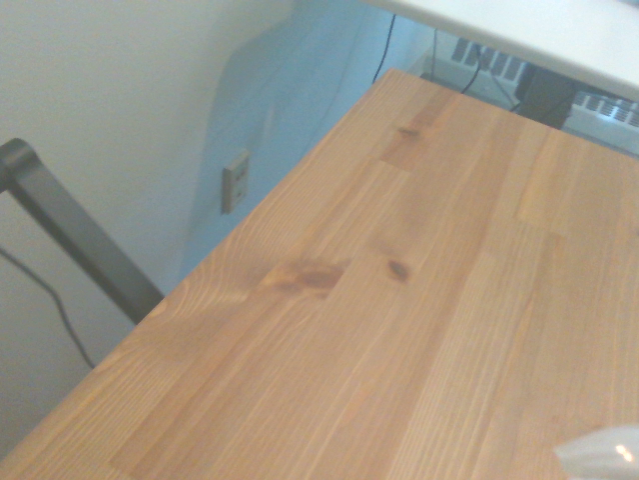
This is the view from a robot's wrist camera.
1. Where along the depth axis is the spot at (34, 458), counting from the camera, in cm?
29.9 cm, roughly.
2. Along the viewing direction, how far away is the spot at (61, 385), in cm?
Around 94.7 cm.
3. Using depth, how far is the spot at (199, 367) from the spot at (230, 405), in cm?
They're about 3.1 cm apart.
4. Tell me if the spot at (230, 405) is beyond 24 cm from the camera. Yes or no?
yes
